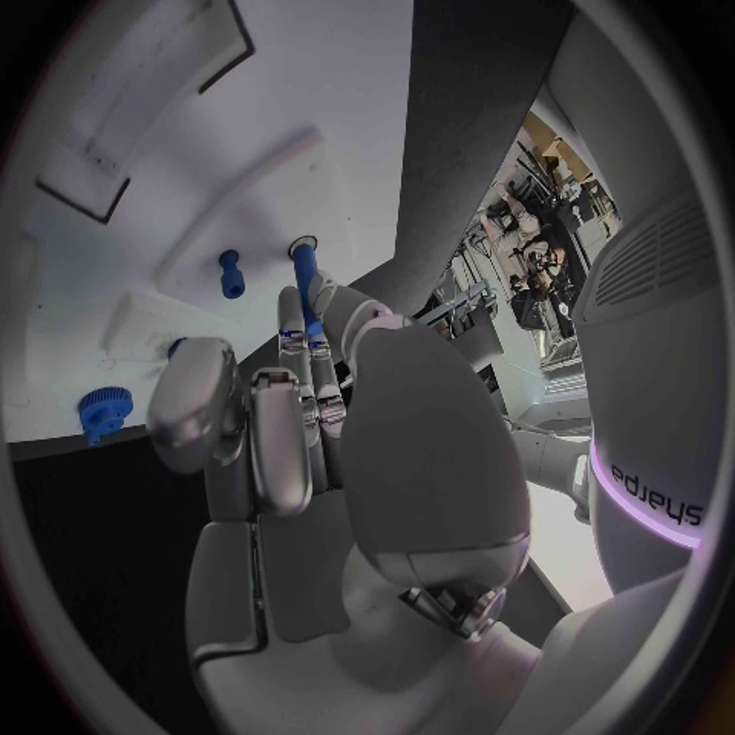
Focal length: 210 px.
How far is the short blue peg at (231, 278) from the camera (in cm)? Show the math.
Physical span ~ 2.4 cm
Endpoints: (228, 250), (234, 298)
Apparent span = sqrt((234 - 228)**2 + (298 - 250)**2) = 48 px
Distance from the camera = focal length * physical span / apparent span = 210 * 2.4 / 48 = 10.5 cm
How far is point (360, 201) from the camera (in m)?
0.131
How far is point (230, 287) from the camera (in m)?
0.096
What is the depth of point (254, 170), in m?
0.072
